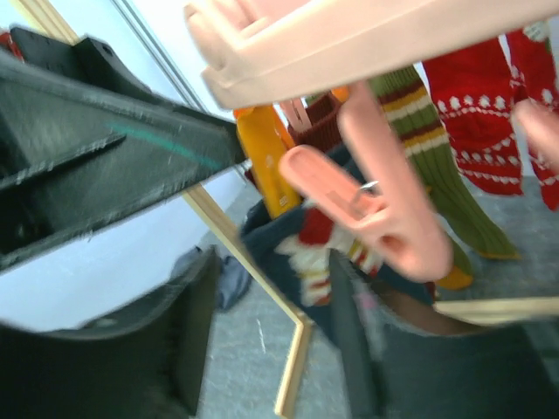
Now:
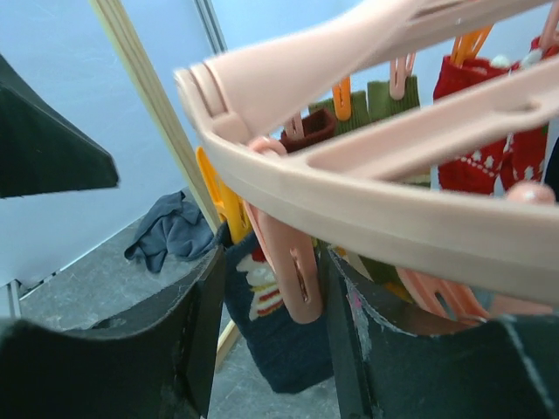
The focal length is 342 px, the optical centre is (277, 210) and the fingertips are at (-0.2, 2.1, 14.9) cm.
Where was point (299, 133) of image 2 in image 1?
[305, 123]
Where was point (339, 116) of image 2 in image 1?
[340, 99]
